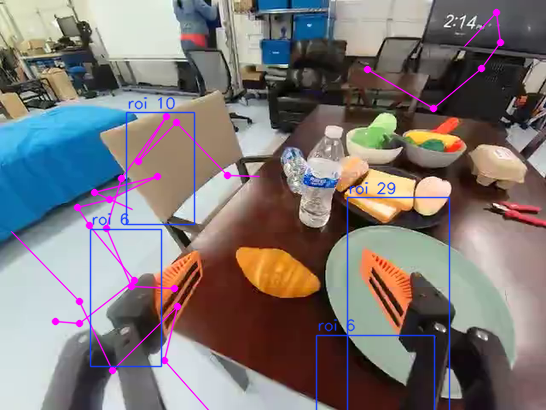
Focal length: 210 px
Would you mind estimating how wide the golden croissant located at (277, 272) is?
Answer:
Looks like 0.070 meters.
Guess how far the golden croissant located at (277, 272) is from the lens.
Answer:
Around 0.300 meters.
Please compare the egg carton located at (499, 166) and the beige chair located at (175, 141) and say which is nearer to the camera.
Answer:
That's the egg carton.
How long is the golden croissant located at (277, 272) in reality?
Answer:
close to 0.132 meters
